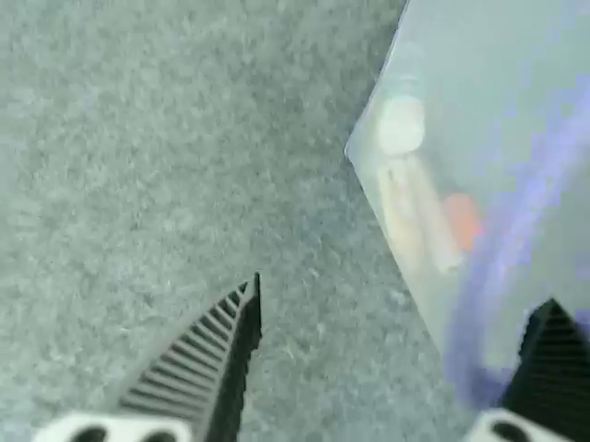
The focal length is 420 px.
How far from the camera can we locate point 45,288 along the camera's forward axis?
0.869 ft

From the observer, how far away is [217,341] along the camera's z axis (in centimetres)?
9.5

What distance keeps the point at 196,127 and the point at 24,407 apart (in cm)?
20.5

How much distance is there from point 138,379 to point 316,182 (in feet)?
0.685

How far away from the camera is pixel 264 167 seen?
0.280 metres

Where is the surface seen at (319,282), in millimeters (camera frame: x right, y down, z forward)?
(16, 39, 268)

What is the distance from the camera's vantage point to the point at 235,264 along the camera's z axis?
0.883 feet

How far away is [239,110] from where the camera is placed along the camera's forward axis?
11.26 inches

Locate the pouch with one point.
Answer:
(489,110)

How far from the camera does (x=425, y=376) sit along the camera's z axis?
0.852 feet

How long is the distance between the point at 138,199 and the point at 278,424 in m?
0.167

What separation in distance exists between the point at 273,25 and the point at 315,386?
0.804 ft

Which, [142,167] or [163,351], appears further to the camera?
[142,167]

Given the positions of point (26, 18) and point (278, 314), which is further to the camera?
point (26, 18)

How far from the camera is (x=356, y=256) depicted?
27.1 centimetres

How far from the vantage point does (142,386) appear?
0.269 feet

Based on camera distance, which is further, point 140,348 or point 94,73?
point 94,73

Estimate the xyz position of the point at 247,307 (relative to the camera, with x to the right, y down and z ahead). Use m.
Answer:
(-0.012, 0.022, 0.107)
